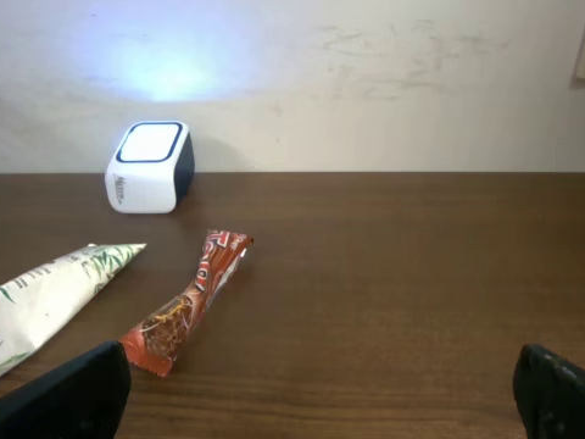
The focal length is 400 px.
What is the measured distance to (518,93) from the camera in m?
0.552

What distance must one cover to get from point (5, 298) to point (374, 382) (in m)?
0.300

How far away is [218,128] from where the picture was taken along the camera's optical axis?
2.039 ft

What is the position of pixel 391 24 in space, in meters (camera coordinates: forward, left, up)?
(0.526, -0.135, 0.264)

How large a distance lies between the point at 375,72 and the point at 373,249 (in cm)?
27.1

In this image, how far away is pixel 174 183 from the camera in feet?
1.712

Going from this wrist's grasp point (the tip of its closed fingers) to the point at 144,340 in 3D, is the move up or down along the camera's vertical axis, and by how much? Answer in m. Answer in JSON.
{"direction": "down", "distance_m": 0.059}

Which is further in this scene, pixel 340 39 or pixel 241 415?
pixel 340 39

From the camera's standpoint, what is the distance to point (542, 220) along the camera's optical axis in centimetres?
48.2

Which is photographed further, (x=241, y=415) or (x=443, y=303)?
(x=443, y=303)

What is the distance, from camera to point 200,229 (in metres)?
0.500

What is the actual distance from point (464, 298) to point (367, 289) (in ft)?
0.305

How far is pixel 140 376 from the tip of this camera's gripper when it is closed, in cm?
26.4

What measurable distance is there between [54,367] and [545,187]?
0.635 meters

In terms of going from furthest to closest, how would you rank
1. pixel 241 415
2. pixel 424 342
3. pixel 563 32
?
pixel 563 32, pixel 424 342, pixel 241 415

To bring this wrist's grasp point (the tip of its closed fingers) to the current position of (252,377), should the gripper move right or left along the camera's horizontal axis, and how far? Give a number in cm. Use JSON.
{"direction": "left", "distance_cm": 3.6}

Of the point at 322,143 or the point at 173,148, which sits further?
the point at 322,143

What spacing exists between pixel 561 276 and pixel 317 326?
259 mm

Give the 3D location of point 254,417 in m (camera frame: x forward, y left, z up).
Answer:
(0.275, 0.026, -0.137)

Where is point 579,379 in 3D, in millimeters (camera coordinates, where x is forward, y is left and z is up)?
(70, -54, -30)

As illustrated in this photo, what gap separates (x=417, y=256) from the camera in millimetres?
428

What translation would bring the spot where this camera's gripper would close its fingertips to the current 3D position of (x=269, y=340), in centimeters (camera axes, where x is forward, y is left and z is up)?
(24.1, 2.5, -6.8)

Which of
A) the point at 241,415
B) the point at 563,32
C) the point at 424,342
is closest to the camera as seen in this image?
the point at 241,415

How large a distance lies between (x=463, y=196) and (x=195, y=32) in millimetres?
442

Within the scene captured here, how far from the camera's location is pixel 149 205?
532mm

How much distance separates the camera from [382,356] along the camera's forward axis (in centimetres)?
31.3

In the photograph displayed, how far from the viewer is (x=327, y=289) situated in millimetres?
389
